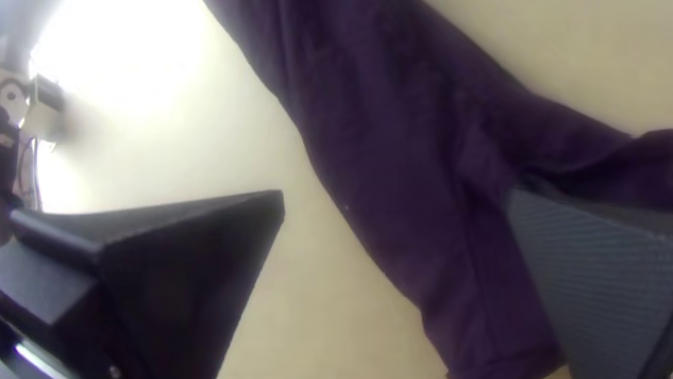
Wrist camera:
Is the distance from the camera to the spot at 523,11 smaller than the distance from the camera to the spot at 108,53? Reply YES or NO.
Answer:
YES.
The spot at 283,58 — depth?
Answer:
I'd say 27.3 cm.
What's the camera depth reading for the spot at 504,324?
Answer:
Roughly 15.4 cm from the viewpoint.
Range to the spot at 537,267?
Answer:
Depth: 8.1 cm.
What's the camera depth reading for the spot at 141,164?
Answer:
That's 34.0 cm.
